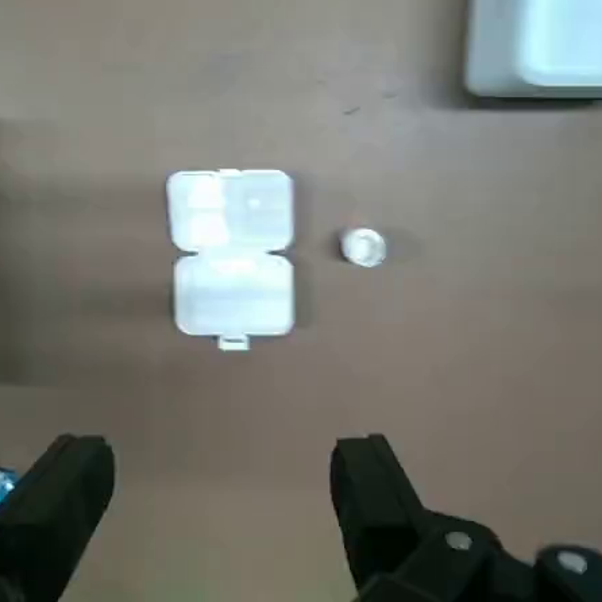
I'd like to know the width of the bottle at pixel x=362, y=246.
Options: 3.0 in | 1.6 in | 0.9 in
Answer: 1.6 in
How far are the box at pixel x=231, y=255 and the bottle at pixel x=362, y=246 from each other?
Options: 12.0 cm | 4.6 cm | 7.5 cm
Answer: 12.0 cm
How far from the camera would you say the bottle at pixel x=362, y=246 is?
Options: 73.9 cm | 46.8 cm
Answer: 46.8 cm
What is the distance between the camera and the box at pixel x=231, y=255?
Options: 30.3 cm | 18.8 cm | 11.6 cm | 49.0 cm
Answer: 49.0 cm
